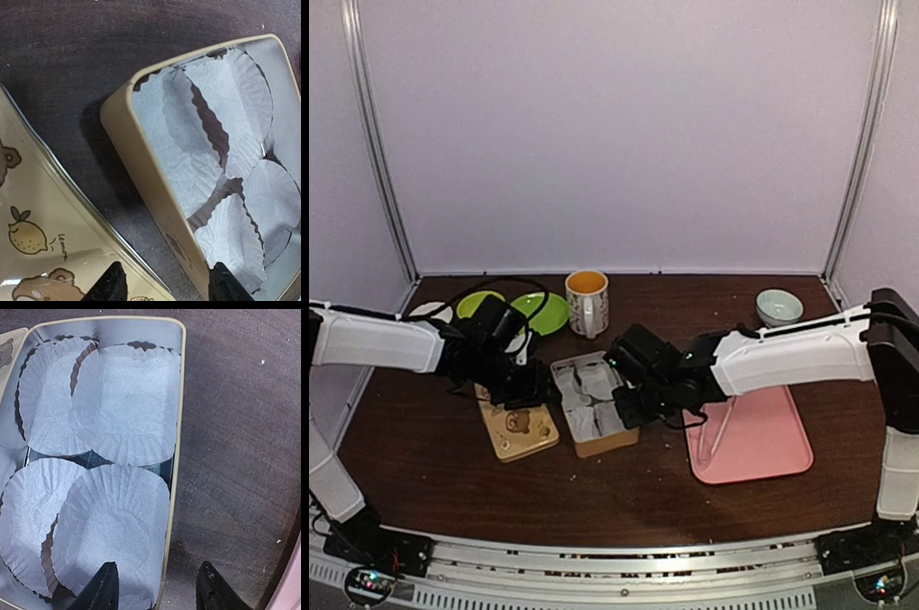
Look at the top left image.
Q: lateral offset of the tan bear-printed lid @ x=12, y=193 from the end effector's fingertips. 73 millimetres left
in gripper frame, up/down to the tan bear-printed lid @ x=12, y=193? 38 millimetres up
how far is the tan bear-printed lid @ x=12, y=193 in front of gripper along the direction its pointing about 7 millimetres
